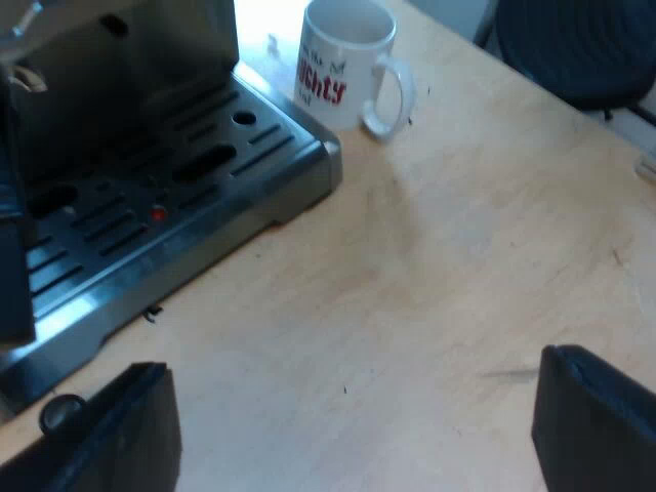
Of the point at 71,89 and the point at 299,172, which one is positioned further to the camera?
the point at 299,172

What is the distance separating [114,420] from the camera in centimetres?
9.2

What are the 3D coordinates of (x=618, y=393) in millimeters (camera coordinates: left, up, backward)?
(-43, -20, -95)

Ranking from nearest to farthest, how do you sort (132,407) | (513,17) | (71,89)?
(132,407)
(71,89)
(513,17)

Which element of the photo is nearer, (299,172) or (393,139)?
(299,172)

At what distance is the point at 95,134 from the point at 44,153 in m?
0.04

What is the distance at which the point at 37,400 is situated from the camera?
38.8 centimetres

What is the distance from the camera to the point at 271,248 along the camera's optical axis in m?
0.49

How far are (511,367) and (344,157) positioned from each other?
0.24m

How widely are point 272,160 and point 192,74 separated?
10.4cm

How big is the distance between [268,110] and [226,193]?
0.10m

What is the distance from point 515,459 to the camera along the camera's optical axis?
421 mm

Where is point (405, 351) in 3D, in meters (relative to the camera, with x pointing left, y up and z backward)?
(-0.051, -0.066, -0.456)

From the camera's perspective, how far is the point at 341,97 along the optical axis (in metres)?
0.55

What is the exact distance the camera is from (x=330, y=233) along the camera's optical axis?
1.675 ft

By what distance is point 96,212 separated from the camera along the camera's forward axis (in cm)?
41.5

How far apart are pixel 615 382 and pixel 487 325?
0.39m

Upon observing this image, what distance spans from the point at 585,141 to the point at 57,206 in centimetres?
49.7

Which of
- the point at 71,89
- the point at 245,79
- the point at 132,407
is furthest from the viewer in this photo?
the point at 245,79

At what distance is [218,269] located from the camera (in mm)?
471

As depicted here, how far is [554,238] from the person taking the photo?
1.800 ft

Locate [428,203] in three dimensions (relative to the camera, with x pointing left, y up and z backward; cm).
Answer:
(-8.2, 5.2, -54.9)

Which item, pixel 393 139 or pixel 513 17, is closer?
pixel 393 139
